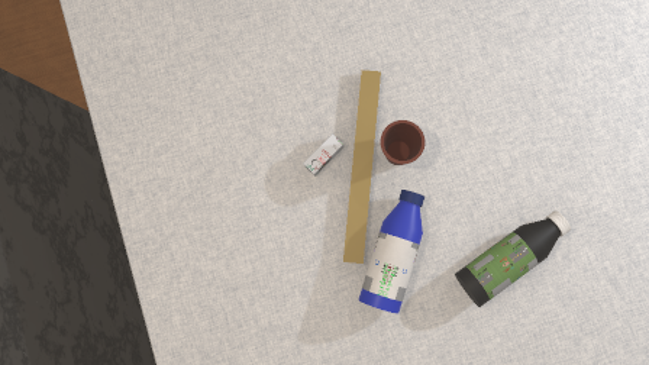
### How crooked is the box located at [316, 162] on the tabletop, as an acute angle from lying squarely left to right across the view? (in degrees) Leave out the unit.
46

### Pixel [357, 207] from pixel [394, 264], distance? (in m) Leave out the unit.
0.09

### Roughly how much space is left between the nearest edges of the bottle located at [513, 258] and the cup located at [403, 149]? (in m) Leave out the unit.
0.14

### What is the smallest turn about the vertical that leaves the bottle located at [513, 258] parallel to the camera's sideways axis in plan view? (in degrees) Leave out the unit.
35

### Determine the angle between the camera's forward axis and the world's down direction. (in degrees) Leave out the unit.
7

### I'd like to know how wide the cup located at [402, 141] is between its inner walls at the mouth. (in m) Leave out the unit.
0.04

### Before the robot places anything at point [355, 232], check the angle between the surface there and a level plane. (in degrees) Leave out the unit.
0

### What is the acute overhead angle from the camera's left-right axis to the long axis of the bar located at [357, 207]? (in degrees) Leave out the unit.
84

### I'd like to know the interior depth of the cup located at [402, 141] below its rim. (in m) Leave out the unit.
0.07

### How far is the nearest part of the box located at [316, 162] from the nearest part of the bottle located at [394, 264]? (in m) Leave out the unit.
0.09

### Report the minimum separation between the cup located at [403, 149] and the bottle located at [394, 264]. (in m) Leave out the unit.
0.03

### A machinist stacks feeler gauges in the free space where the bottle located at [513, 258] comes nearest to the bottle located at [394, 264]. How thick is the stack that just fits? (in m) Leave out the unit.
0.05

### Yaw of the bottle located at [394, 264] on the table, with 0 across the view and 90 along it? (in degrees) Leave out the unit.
72

